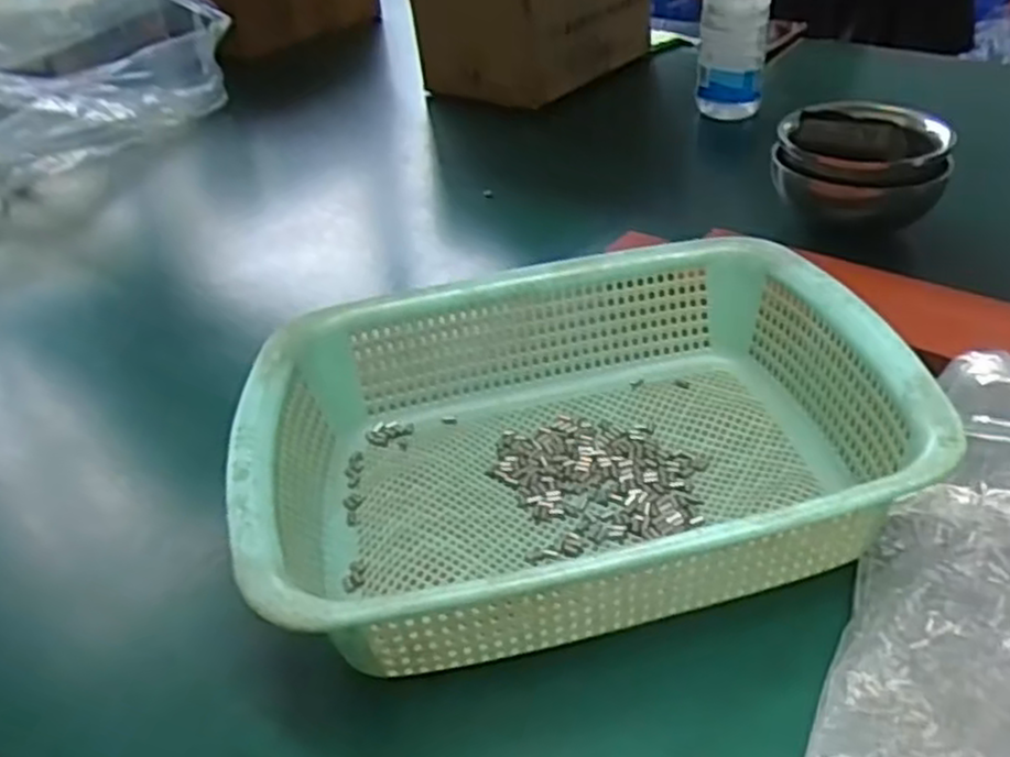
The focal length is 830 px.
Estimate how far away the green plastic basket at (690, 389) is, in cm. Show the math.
Endpoints: (227, 530), (938, 384)
Real span ~ 35.2 cm
Span in pixels = sqrt((938 - 227)**2 + (530 - 384)**2) = 726 px
Depth = focal length * real span / span in pixels = 830 * 35.2 / 726 = 40.2 cm
